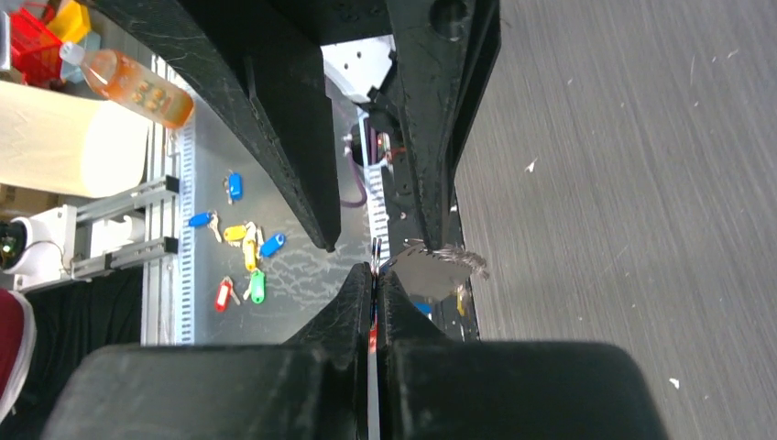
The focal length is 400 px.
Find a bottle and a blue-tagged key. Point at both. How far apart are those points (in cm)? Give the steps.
Bottle: at (120, 78), depth: about 62.9 cm
Blue-tagged key: at (273, 243), depth: about 62.2 cm
Offset in the image plane: about 36.3 cm
Depth offset = 62.9 - 62.2 = 0.7 cm
Straight-line distance = sqrt(offset in the image plane^2 + depth offset^2) = sqrt(36.3^2 + 0.7^2) = 36.3 cm
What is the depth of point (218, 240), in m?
0.673
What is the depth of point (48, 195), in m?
2.108
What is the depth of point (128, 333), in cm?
74.8
